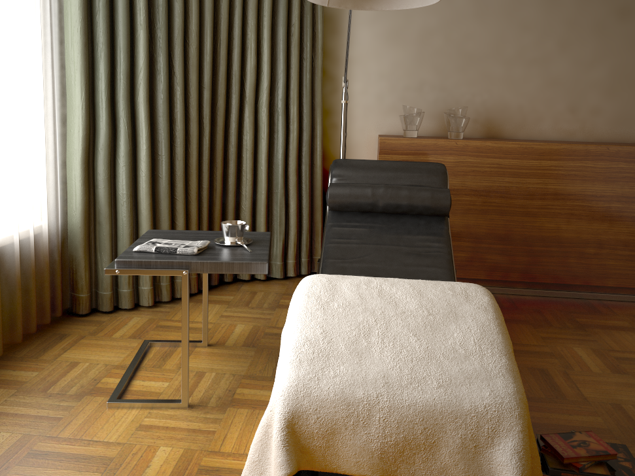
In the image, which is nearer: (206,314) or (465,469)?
(465,469)

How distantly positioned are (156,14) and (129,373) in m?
1.70

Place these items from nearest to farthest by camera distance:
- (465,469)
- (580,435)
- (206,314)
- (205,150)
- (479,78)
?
(465,469) < (580,435) < (206,314) < (205,150) < (479,78)

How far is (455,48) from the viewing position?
11.8ft

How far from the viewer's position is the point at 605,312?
320cm

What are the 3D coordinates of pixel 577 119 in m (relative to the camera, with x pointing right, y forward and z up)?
(1.64, 3.62, 0.75)

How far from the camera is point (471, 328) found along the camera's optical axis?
1608 millimetres

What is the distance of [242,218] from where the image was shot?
3.42m

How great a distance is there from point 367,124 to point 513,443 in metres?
2.67

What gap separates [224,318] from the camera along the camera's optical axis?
2.91 metres

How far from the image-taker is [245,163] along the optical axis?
11.0 ft

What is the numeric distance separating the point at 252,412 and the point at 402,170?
1349mm

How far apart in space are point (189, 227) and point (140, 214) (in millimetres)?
313

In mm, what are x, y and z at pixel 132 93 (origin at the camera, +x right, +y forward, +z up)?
(-919, 2804, 717)

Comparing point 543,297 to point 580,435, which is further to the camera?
point 543,297

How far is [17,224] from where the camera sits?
2.35 meters

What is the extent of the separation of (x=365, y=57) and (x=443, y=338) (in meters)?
2.53

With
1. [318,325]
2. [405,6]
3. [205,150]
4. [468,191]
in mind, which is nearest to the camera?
[318,325]

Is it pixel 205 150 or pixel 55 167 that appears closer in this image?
pixel 55 167

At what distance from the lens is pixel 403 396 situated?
1.43m

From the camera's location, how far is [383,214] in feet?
8.95

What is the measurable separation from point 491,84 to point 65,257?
2.69 metres

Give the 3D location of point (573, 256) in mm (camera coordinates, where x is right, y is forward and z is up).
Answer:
(1474, 3370, -105)
